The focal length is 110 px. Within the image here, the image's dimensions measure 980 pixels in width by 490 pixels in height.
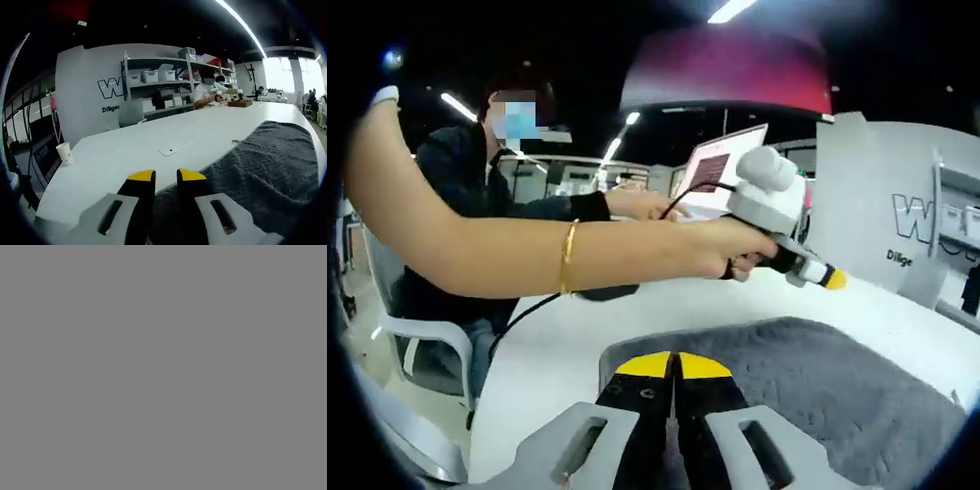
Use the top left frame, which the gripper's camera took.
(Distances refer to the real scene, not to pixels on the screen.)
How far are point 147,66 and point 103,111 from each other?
1669 mm

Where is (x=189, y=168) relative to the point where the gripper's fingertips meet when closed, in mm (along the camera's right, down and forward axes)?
(65, 70, 132)

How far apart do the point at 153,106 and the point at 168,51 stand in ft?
6.807

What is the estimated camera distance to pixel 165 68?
2341 millimetres

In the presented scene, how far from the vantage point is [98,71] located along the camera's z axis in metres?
2.237

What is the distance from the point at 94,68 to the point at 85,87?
563 mm

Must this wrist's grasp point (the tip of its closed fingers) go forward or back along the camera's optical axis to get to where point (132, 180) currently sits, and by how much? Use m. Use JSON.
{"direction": "back", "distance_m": 0.044}

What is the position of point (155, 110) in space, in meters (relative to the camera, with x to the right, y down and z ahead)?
(-0.221, -0.244, 2.350)

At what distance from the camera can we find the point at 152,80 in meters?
2.220

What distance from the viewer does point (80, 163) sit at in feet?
1.046

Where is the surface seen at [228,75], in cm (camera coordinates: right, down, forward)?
(299.7, -223.2, 415.7)

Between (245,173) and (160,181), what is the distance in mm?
197

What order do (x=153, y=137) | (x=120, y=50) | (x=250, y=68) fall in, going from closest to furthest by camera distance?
(x=153, y=137) < (x=250, y=68) < (x=120, y=50)

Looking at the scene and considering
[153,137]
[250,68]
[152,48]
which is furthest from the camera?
[152,48]

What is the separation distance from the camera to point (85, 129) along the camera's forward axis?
7.278 feet

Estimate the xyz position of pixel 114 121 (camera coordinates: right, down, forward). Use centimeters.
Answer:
(-135.6, -1.1, 265.4)

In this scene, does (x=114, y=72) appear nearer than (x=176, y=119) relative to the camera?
No

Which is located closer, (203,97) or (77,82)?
(203,97)

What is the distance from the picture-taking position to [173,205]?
14.8cm

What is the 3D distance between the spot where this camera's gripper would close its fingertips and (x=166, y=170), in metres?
0.160

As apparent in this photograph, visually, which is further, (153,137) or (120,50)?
(120,50)

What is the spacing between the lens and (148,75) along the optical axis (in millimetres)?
2164

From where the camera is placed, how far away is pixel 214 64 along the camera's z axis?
13.192ft

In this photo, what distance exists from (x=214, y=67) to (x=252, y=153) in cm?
396.7

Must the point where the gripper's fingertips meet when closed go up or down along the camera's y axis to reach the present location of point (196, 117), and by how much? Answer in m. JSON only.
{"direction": "up", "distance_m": 0.091}

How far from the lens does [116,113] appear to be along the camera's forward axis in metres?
2.668

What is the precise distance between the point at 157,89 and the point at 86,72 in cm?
209.7
